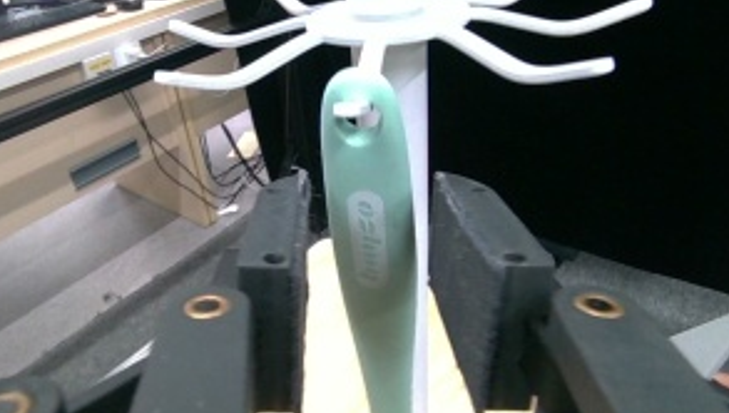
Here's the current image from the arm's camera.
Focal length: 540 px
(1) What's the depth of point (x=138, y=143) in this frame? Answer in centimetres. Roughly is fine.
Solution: Roughly 154 cm.
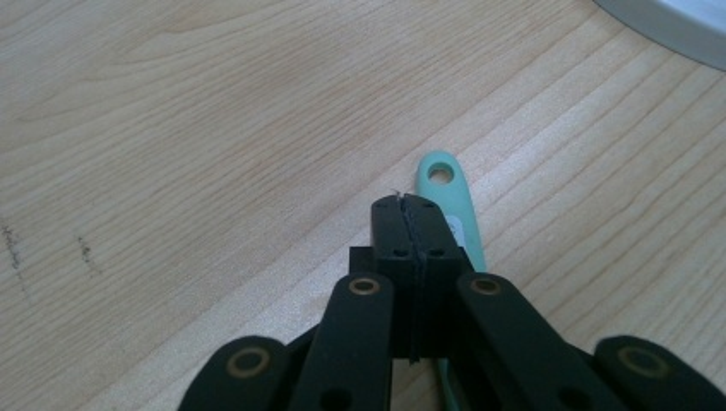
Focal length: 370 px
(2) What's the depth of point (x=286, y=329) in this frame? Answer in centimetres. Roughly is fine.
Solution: Roughly 11 cm.
